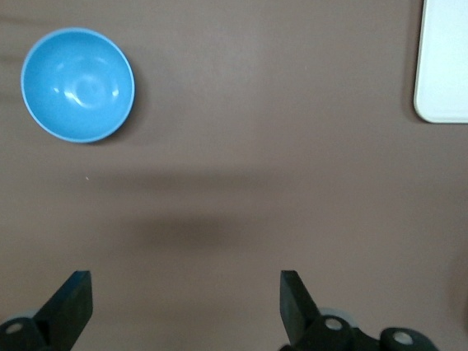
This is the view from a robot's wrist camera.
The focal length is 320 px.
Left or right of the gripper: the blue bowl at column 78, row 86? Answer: left
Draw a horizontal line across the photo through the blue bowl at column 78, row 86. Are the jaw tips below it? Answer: yes
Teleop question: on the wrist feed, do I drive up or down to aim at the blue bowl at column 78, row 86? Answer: up
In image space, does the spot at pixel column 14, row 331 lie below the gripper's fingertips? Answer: yes
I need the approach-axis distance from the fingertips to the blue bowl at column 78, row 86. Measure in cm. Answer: 26.8
